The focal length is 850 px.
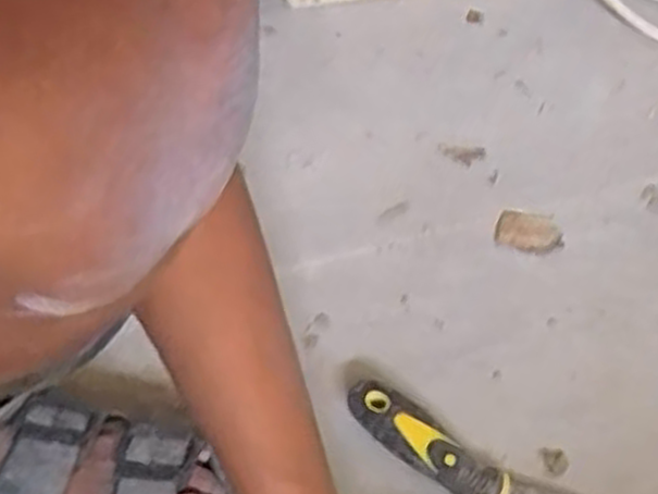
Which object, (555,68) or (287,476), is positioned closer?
(287,476)

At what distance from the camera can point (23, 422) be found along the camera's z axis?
46.9 cm

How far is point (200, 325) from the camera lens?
0.398 metres

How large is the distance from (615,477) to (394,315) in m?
0.171

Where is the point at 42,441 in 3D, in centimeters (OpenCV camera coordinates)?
(-14.3, 10.1, 46.2)

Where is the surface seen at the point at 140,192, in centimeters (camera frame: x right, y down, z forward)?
(-2.9, -0.8, 14.5)

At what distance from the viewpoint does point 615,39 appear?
0.632 m

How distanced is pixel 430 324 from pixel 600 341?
0.351 ft

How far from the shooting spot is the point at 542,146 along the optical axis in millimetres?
592

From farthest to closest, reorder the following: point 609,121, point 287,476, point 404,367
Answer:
point 609,121
point 404,367
point 287,476

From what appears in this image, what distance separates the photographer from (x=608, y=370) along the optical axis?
0.483m

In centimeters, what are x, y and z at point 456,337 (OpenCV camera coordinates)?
(8.0, 5.7, 52.0)

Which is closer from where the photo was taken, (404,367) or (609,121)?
(404,367)

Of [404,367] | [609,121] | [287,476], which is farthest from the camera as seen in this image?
[609,121]

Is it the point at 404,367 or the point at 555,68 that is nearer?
the point at 404,367

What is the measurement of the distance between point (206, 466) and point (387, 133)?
286mm

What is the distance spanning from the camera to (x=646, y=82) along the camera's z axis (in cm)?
60.7

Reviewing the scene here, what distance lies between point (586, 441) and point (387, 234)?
197mm

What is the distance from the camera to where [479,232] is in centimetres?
55.9

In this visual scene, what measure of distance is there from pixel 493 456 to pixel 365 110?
0.299 meters

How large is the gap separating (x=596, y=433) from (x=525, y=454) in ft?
0.140

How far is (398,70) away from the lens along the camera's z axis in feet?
2.229

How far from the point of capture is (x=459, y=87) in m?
0.656
